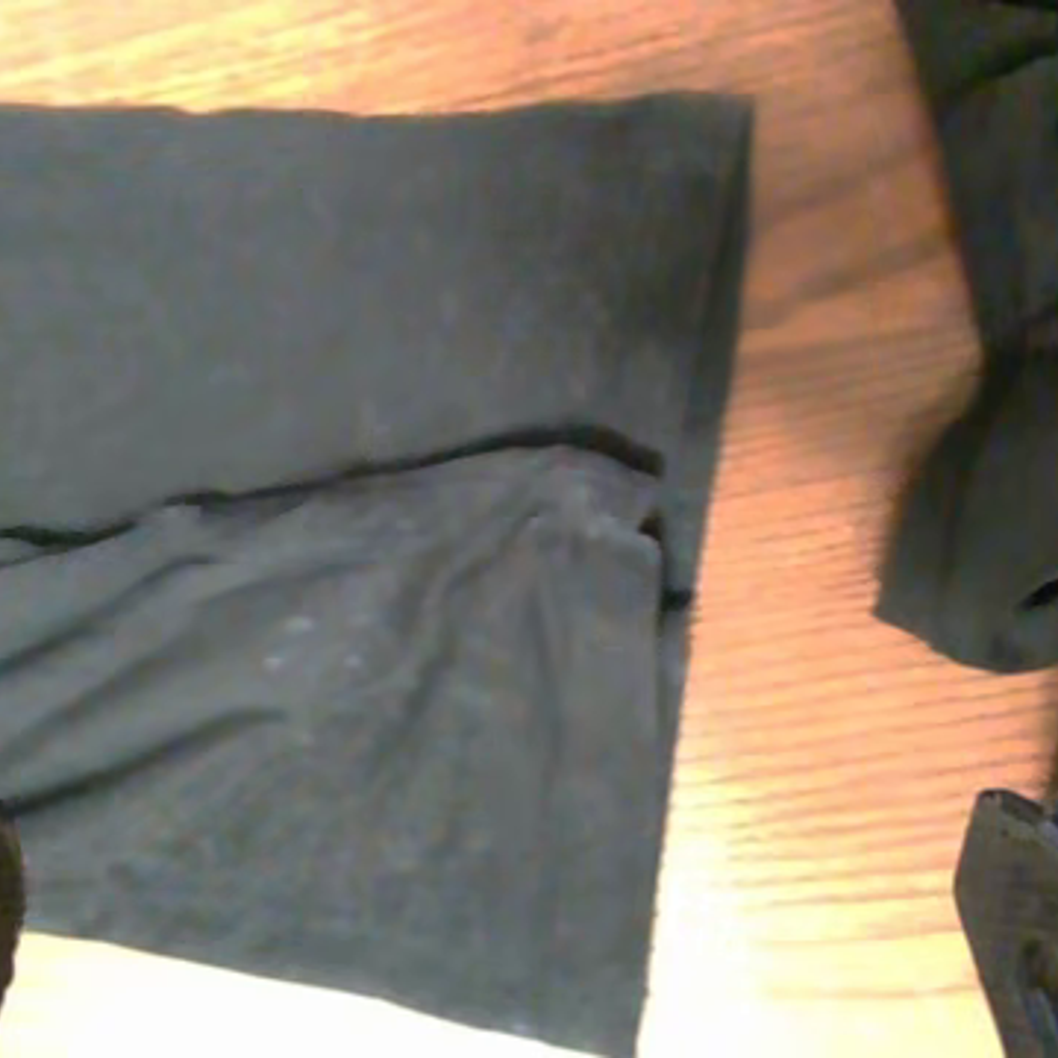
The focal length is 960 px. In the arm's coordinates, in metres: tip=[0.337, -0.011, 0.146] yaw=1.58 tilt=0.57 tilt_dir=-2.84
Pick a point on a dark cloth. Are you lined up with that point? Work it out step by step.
Dark cloth: at (133, 442)
Where the gripper would land: (593, 725)
Error right in the image ~ -0.134 m
Error up in the image ~ 0.078 m
Image right, in the arm's axes = (cos(yaw), sin(yaw)) = (cos(1.58), sin(1.58)) = (-0.009, 1.000)
Image up, in the arm's axes = (-sin(yaw), cos(yaw)) = (-1.000, -0.009)
Move = error right * image right + error up * image up = -0.134 * (-0.009, 1.000) + 0.078 * (-1.000, -0.009) = (-0.077, -0.135) m
Goal = tip + move = (0.337, -0.011) + (-0.077, -0.135) = (0.260, -0.146) m
Length of the move = sqrt((-0.077)**2 + (-0.135)**2) = 0.155 m
Lined up (within 0.02 m)? 0.155 >= 0.02, so no
